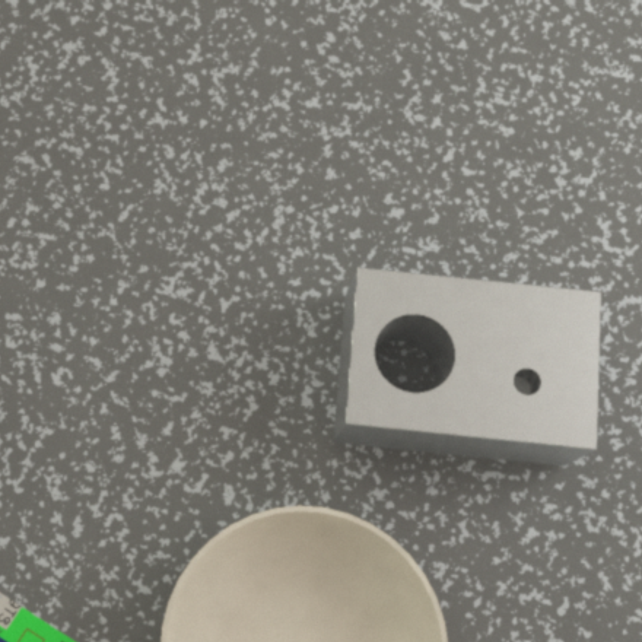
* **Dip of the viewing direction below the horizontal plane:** 74 deg
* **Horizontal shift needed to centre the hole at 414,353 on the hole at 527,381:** 64mm
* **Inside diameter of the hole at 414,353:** 46mm
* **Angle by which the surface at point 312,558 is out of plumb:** 56 deg
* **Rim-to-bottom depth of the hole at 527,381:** 22mm
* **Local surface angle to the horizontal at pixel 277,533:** 53 deg
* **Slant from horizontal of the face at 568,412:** 0 deg
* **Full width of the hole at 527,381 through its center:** 16mm
